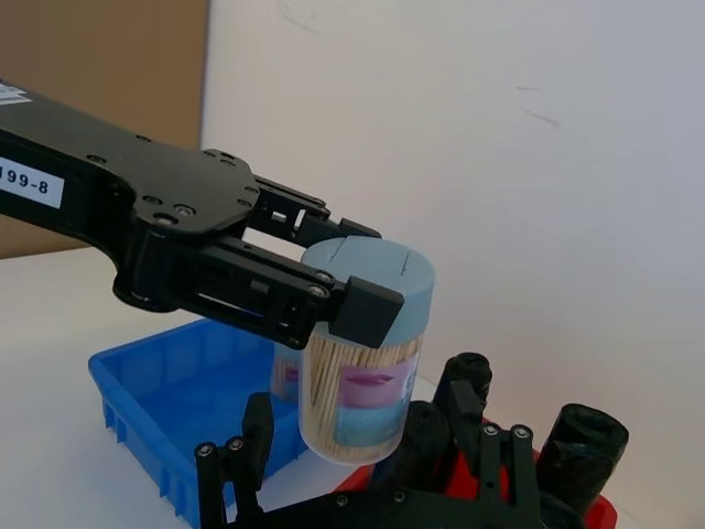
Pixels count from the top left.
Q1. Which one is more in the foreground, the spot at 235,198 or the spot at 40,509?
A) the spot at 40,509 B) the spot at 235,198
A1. B) the spot at 235,198

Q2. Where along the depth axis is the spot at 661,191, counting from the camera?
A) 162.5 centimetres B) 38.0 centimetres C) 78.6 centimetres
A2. B) 38.0 centimetres

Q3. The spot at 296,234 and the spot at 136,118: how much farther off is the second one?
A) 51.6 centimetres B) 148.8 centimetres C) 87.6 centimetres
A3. A) 51.6 centimetres

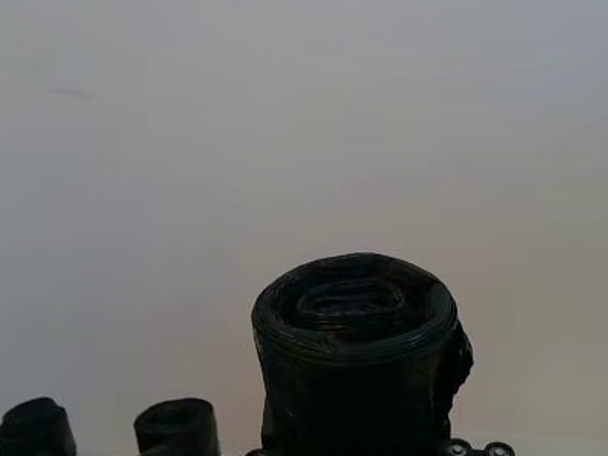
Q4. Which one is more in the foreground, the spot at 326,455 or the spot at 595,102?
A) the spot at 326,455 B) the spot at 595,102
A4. A) the spot at 326,455

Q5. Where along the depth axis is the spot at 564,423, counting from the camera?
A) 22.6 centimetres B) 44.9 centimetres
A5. B) 44.9 centimetres

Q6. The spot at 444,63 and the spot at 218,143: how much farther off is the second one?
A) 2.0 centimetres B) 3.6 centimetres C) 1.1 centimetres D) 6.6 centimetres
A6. D) 6.6 centimetres

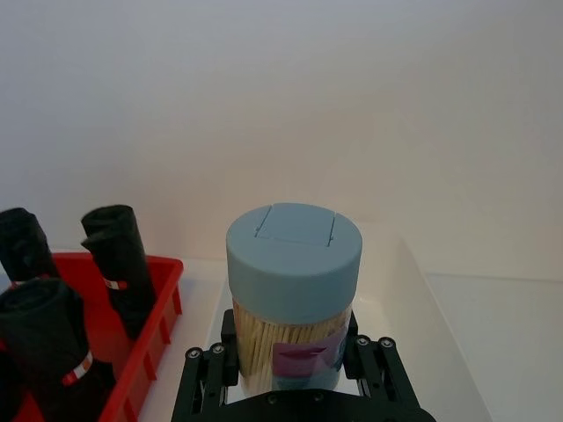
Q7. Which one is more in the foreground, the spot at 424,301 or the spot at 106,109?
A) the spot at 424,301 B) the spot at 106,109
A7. A) the spot at 424,301

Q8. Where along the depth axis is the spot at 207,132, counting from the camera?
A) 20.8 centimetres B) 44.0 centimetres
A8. B) 44.0 centimetres

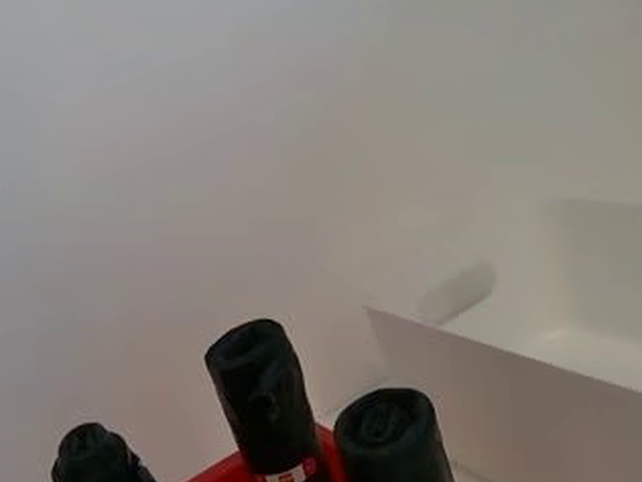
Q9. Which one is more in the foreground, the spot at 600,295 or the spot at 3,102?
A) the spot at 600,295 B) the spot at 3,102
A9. B) the spot at 3,102

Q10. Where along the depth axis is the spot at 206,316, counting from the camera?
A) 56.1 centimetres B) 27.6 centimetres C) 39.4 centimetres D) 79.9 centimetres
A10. A) 56.1 centimetres

